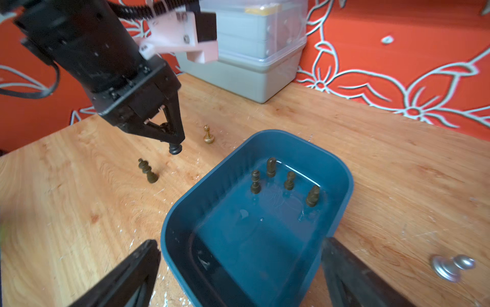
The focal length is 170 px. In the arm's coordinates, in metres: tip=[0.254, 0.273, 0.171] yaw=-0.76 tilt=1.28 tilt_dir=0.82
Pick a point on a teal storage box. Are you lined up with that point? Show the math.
Teal storage box: at (220, 186)
Spot straight below the gripper: (248, 300)
Error right in the image ≈ -0.041 m
Error up in the image ≈ 0.131 m
Image right, in the arm's axes = (cos(yaw), sin(yaw)) = (cos(-0.76), sin(-0.76)) = (0.725, -0.689)
Image up, in the arm's axes = (-sin(yaw), cos(yaw)) = (0.689, 0.725)
Move = error right · image right + error up · image up = -0.041 · (0.725, -0.689) + 0.131 · (0.689, 0.725) = (0.061, 0.123) m
Goal = tip + move = (0.254, 0.273) + (0.061, 0.123) = (0.315, 0.396) m
Distance to move = √(0.061² + 0.123²) = 0.137 m
Lined up (within 0.02 m)? 0.137 ≥ 0.02, so no
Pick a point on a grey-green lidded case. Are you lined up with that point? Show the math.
Grey-green lidded case: at (254, 68)
Spot straight below the gripper: (248, 300)
Error right in the image ≈ 0.031 m
Error up in the image ≈ 0.404 m
Image right, in the arm's axes = (cos(yaw), sin(yaw)) = (cos(-0.76), sin(-0.76)) = (0.725, -0.689)
Image up, in the arm's axes = (-sin(yaw), cos(yaw)) = (0.689, 0.725)
Move = error right · image right + error up · image up = 0.031 · (0.725, -0.689) + 0.404 · (0.689, 0.725) = (0.301, 0.272) m
Goal = tip + move = (0.254, 0.273) + (0.301, 0.272) = (0.555, 0.545) m
Distance to move = √(0.301² + 0.272²) = 0.406 m
Lined up (within 0.02 m)? 0.406 ≥ 0.02, so no
